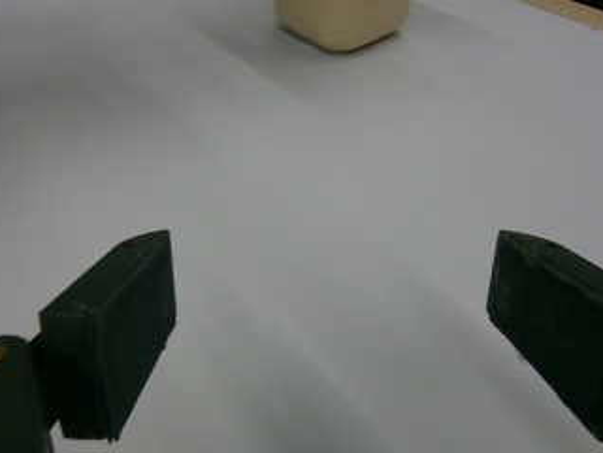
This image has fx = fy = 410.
### Distance of the spot at (398, 127) from the lens? [cm] No need to be exact. Format: JSON
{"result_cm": 24}

### So how far is the spot at (398, 127) from the spot at (377, 253)? [cm] No need to be exact. Format: JSON
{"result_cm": 10}

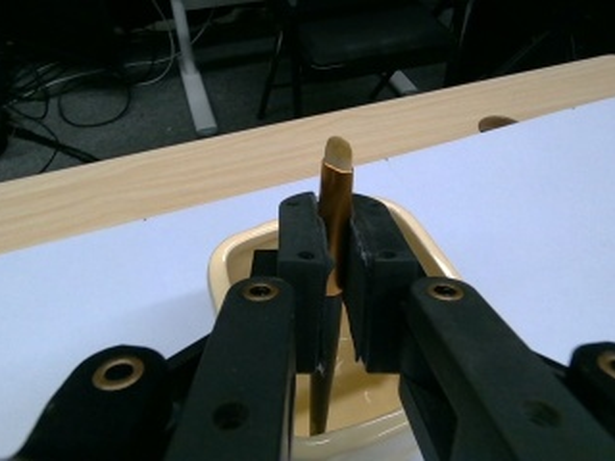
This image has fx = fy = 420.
### Distance of the spot at (122, 66) from the lens? [cm] No need to be exact. Format: JSON
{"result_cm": 161}

### So how far is the spot at (473, 235) from the spot at (608, 123)? [cm] No need to be exact. Format: JSON
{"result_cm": 21}

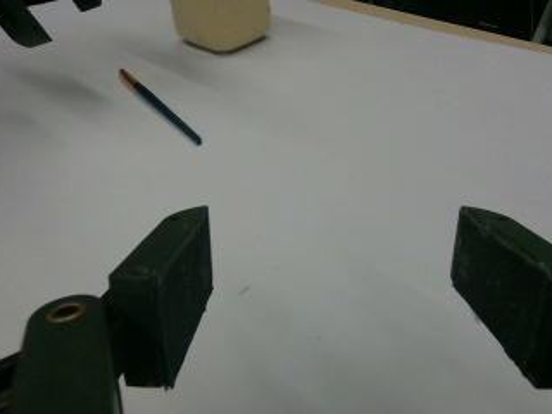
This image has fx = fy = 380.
### Distance of the spot at (150, 121) from the lens? [cm] No need to be exact. Format: JSON
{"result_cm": 30}

### So how far is the spot at (299, 342) from the spot at (485, 95)? [cm] No need to be exact. Format: JSON
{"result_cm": 27}

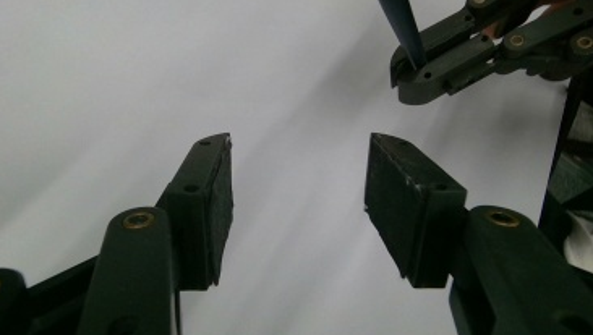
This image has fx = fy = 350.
### Distance of the spot at (431, 298) from the lens? [cm] No need to be exact. Format: JSON
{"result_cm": 20}

### So how far is the spot at (156, 251) from the spot at (460, 84)? [cm] No need to be exact. Format: JSON
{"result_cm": 15}

